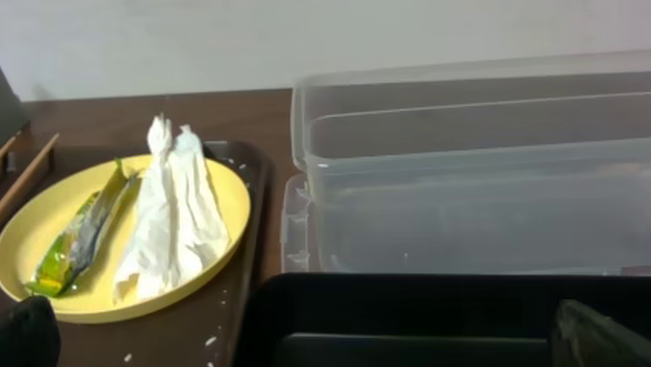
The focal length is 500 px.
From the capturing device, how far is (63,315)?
0.995ft

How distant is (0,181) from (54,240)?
0.14m

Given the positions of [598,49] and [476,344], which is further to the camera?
[598,49]

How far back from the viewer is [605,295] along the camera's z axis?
0.27 m

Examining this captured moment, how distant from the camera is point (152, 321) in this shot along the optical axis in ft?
1.00

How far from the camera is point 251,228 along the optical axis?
36.7cm

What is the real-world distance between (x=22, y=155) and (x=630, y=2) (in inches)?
25.74

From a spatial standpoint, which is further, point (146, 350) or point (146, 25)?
point (146, 25)

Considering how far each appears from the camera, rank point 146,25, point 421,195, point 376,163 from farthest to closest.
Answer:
1. point 146,25
2. point 421,195
3. point 376,163

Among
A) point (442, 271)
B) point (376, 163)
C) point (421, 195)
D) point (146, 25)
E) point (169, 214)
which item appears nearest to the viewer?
point (376, 163)

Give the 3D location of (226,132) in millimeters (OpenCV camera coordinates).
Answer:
(-103, -53, 512)

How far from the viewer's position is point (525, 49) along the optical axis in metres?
0.57

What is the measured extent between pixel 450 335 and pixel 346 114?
165 mm

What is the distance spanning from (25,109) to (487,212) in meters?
0.55

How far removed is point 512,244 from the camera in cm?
32.0

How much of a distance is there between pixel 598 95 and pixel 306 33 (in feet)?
1.01

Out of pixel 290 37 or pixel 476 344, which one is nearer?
pixel 476 344

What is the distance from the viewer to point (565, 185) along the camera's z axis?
317 mm

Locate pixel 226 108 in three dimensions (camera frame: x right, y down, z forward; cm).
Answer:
(-11.4, -8.6, 56.3)

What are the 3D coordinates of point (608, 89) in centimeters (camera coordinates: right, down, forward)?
(21.4, -7.1, 38.5)

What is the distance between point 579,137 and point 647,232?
0.09 metres

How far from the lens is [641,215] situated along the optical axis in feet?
1.17

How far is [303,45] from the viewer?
571mm
